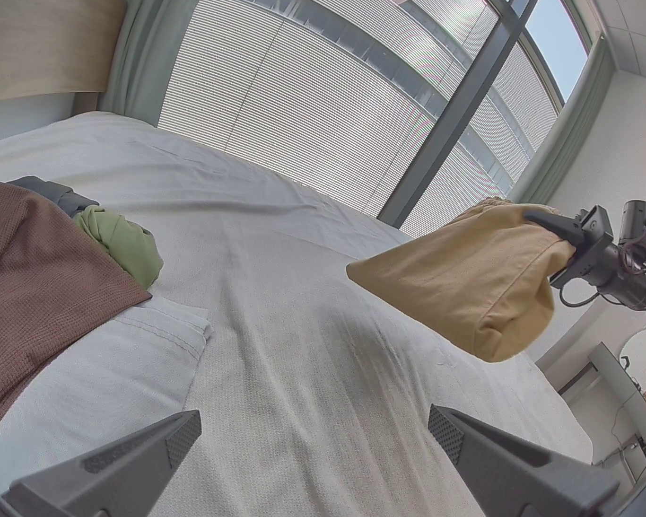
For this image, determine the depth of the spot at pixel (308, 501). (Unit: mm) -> 136
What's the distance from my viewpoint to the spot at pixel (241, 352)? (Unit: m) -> 0.230
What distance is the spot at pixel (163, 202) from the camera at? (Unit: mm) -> 375
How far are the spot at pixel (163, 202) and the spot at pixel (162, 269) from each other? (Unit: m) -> 0.177
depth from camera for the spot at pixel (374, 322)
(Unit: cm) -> 41.0
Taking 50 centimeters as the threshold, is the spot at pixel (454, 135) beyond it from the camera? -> Yes.
